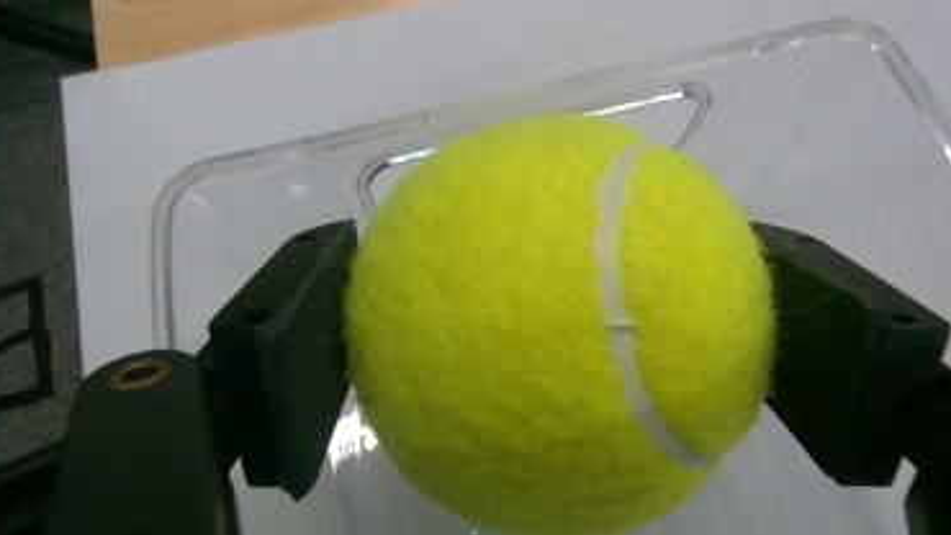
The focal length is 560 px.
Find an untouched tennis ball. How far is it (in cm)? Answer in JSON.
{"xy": [561, 325], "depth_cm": 7.5}
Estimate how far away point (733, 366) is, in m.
0.080
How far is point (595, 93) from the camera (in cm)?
20.4
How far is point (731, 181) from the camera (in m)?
0.193
